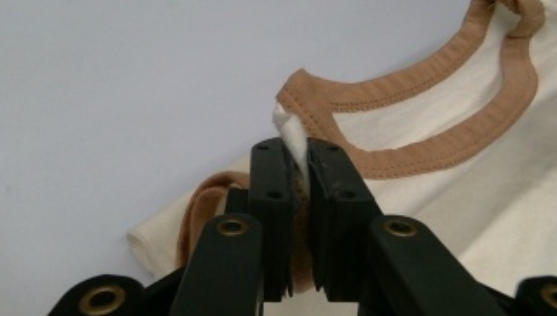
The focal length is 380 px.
Find the distance between the surface at (252, 21) and the surface at (542, 257).
Answer: 0.206m
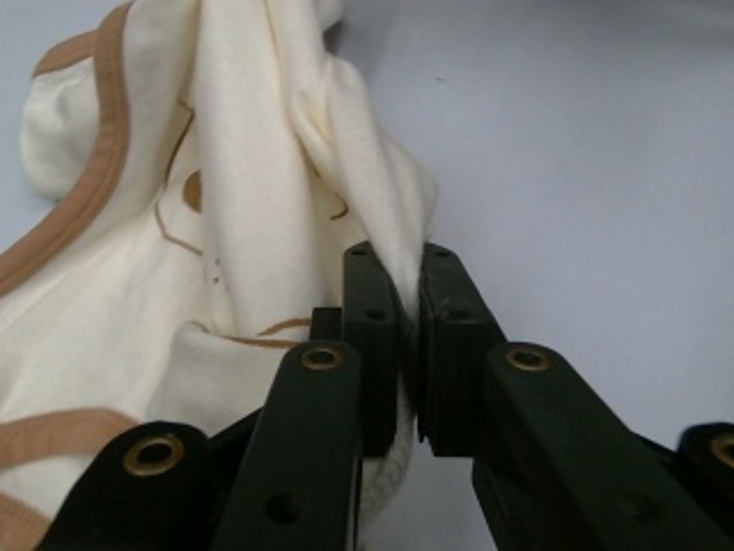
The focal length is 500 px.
Find the distance between the surface at (510, 239) and the surface at (315, 154).
Answer: 0.078m
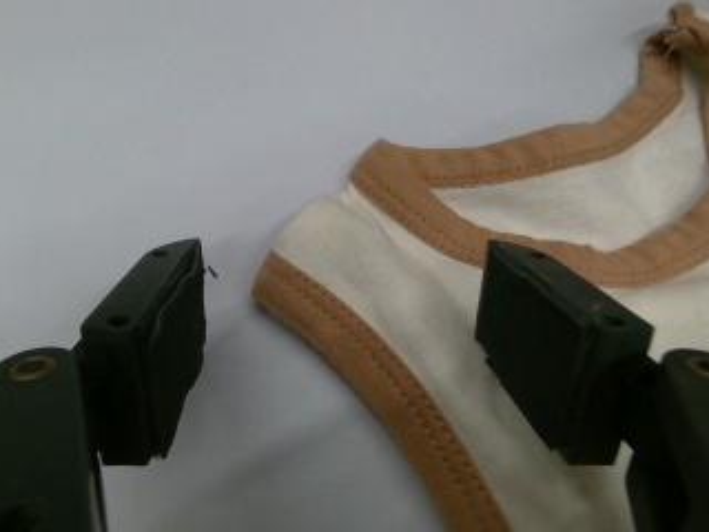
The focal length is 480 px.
Find the distance between the surface at (202, 96) and the surface at (176, 342).
Answer: 0.088m
